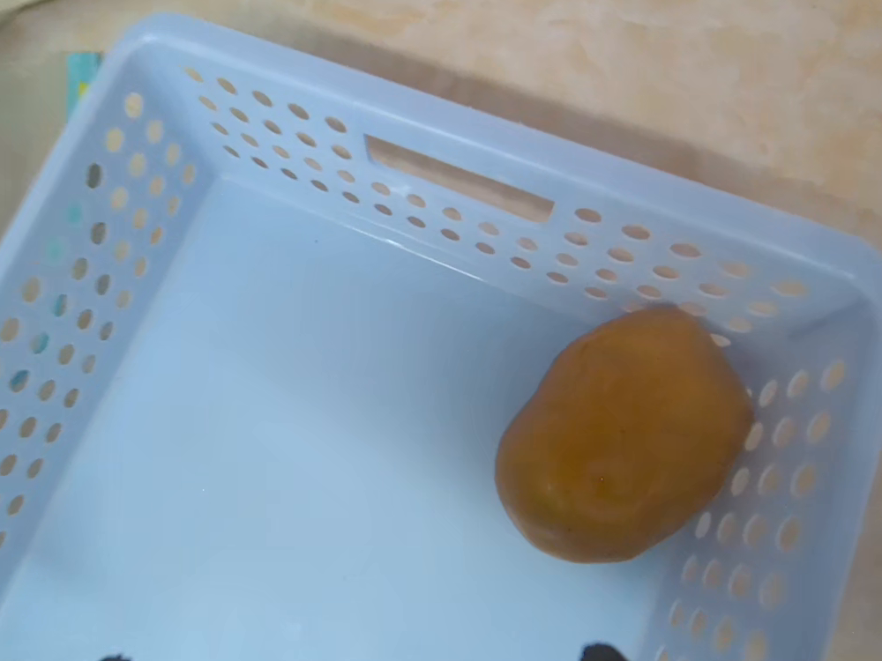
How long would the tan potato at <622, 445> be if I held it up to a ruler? Approximately 8.5 cm
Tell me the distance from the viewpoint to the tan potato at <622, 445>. Approximately 18.1 cm
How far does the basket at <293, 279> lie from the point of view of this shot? Approximately 26.4 cm
